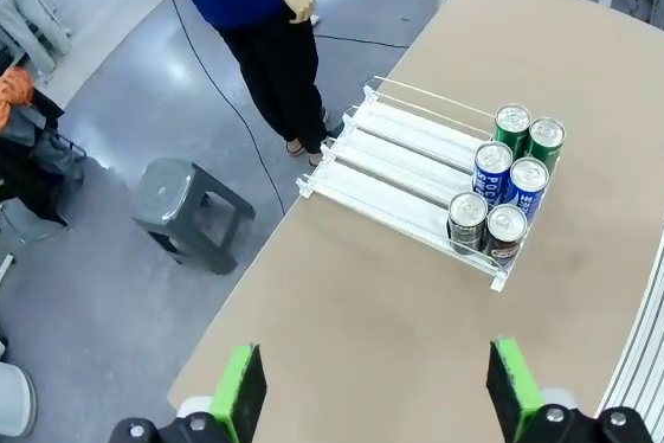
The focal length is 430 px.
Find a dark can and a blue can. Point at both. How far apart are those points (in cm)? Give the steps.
Dark can: at (508, 222), depth ≈ 53.4 cm
Blue can: at (495, 154), depth ≈ 55.8 cm
Gap across the image ≈ 9.1 cm
Depth gap = 55.8 - 53.4 = 2.4 cm
Total distance = sqrt(gap across the image^2 + depth gap^2) = sqrt(9.1^2 + 2.4^2) = 9.4 cm
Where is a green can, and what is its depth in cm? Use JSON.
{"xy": [513, 117], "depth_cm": 57.9}
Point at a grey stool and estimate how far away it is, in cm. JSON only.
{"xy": [174, 186], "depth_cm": 140.1}
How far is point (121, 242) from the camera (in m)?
1.828
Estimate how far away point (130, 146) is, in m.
2.106
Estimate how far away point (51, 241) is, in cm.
191.8
